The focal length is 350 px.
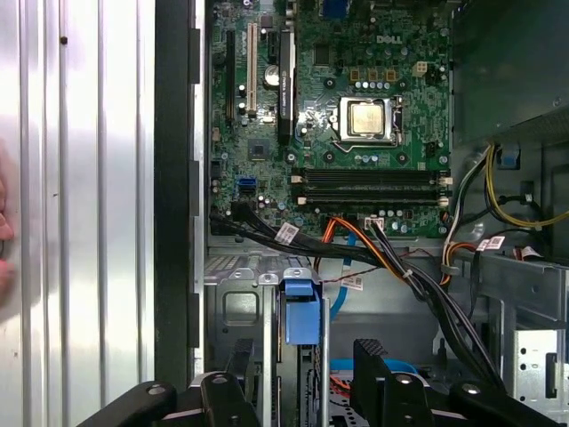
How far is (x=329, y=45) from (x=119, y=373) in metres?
0.41

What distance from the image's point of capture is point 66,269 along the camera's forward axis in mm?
367

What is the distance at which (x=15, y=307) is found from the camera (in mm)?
365

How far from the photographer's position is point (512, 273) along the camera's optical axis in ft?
0.88

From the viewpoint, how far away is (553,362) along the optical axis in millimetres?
219

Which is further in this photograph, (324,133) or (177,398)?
(324,133)

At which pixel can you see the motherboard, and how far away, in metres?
(356, 115), 0.355 metres

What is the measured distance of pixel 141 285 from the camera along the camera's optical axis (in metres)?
0.37

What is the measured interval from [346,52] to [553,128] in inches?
7.80

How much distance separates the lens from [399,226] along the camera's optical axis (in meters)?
0.36

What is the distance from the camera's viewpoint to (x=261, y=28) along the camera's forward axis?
13.86 inches

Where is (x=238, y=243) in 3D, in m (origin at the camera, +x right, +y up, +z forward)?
(-0.045, -0.025, 0.363)

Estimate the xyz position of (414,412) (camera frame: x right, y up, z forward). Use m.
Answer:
(0.034, -0.050, 0.091)

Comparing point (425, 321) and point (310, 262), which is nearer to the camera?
point (310, 262)

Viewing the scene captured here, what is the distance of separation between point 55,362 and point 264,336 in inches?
11.12

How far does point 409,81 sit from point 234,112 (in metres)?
0.18

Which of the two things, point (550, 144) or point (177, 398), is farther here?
point (550, 144)

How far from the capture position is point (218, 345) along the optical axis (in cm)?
36.7
